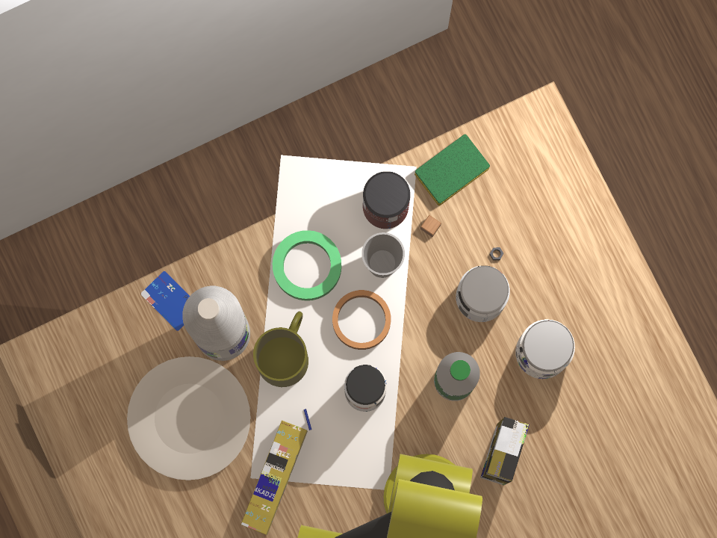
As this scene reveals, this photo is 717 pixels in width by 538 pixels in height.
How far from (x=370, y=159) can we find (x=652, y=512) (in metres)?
1.142

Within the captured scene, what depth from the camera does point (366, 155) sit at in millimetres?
3919

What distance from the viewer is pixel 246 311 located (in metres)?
3.101

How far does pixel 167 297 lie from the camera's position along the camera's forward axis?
3.103 meters

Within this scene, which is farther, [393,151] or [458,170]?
[393,151]

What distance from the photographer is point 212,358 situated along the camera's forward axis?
3.077 m

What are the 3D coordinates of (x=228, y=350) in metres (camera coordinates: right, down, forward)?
(-0.199, 0.125, 2.974)

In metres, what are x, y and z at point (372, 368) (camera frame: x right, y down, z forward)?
(0.021, 0.151, 2.967)

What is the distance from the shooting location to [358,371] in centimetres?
296.6

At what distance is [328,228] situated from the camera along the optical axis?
10.238 ft

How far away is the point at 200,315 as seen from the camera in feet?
9.156

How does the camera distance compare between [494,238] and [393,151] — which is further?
[393,151]

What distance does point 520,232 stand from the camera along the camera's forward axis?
312.1cm

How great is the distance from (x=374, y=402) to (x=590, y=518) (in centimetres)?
40.0

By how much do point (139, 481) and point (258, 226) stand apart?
1.468 feet

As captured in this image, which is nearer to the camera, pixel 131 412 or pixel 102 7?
pixel 102 7

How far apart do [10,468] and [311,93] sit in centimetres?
148.4
